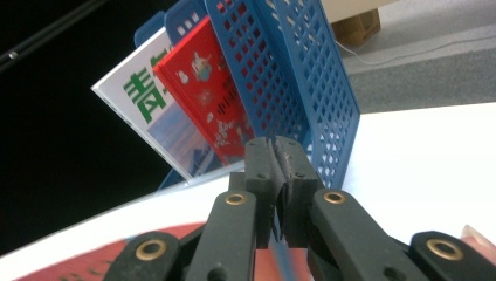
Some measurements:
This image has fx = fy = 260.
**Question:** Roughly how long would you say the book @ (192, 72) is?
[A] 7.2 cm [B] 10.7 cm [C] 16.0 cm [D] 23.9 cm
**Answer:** [C] 16.0 cm

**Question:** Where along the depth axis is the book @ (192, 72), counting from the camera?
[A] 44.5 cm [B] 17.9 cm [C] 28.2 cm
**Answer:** [C] 28.2 cm

